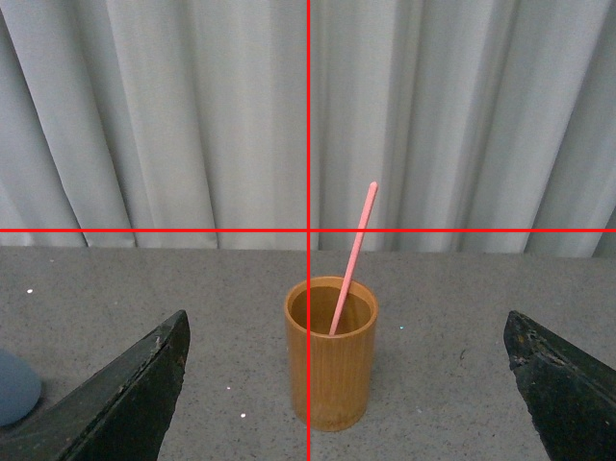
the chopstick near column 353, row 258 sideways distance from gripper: right: 33 millimetres
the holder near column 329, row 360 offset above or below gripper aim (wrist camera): down: 181 millimetres
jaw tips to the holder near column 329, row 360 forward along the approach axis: 148 millimetres
